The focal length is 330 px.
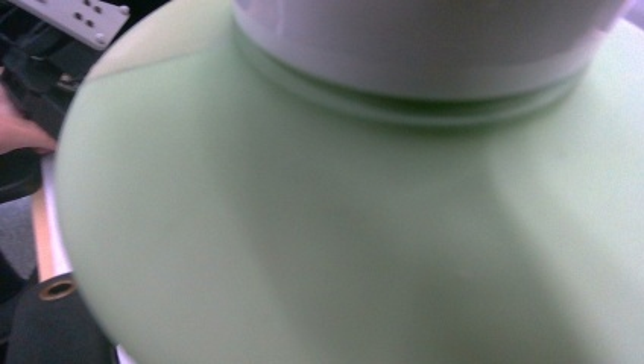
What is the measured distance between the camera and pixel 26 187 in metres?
0.292

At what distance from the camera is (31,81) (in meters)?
0.228

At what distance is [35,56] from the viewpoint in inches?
8.95

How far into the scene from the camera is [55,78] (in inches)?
9.39

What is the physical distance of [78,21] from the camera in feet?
0.768
